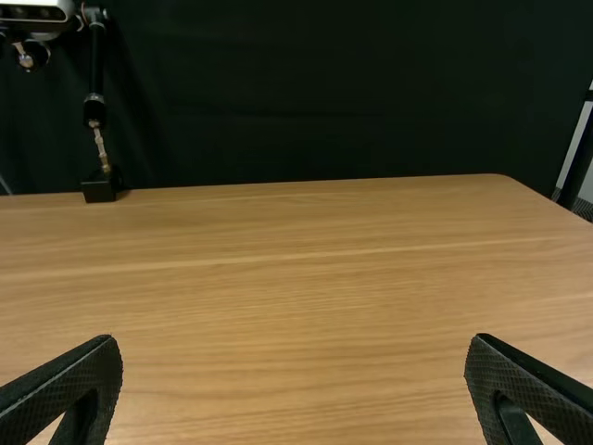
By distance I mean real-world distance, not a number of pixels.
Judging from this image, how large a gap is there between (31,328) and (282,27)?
570 millimetres

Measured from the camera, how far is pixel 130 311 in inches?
13.65

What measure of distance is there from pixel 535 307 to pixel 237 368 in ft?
0.95

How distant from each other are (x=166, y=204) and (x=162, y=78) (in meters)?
0.25

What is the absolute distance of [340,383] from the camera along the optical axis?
10.87 inches

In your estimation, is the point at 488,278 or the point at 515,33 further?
the point at 515,33

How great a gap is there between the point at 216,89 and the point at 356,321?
1.661ft

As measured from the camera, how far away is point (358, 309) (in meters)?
0.35

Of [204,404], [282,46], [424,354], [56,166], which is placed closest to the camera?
[204,404]

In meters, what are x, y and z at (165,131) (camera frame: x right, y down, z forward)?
(-0.239, -0.178, 0.685)

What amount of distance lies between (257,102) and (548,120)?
59.0cm

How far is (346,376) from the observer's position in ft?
0.92

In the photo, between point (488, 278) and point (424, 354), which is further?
point (488, 278)

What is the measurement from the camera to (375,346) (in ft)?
1.01

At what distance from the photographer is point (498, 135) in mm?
732

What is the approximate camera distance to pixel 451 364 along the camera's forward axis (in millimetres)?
290

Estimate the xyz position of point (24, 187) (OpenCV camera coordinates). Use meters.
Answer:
(-0.515, -0.070, 0.688)

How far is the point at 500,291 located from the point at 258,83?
515 millimetres

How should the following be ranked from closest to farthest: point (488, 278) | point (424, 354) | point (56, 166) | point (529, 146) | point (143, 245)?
point (424, 354), point (488, 278), point (143, 245), point (56, 166), point (529, 146)

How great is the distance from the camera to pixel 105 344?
8.9 centimetres

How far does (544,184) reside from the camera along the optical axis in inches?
31.06

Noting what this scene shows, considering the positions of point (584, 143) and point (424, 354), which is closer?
point (424, 354)

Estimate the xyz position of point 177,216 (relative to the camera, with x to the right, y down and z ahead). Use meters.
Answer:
(-0.164, -0.011, 0.521)
